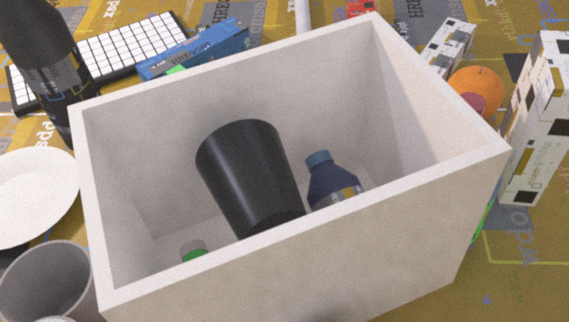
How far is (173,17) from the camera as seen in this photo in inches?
33.64

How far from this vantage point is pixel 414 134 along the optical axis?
0.453 metres

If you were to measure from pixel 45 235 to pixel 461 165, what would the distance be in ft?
1.643

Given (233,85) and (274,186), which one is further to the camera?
(233,85)

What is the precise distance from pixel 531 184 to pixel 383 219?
283 millimetres

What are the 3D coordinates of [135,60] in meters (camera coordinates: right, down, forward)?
(-0.247, -0.166, 0.781)

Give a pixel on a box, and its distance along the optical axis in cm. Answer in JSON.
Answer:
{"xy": [537, 121], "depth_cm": 46.5}

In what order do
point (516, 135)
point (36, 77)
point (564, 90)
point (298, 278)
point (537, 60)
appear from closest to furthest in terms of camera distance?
1. point (298, 278)
2. point (564, 90)
3. point (537, 60)
4. point (516, 135)
5. point (36, 77)

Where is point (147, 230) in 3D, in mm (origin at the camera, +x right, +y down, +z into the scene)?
(-157, 80, 543)

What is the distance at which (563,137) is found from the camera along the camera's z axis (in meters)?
0.472

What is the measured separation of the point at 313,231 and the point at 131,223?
21.1 cm

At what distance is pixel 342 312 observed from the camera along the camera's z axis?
445mm

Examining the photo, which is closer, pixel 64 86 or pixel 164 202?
pixel 164 202

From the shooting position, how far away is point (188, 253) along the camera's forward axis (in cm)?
51.6

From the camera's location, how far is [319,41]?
0.451 meters

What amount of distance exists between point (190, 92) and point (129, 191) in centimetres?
13.5

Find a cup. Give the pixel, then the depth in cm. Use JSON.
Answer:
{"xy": [249, 176], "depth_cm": 39.4}

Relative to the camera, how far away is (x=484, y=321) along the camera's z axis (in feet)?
1.581

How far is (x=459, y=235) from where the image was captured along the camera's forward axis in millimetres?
421
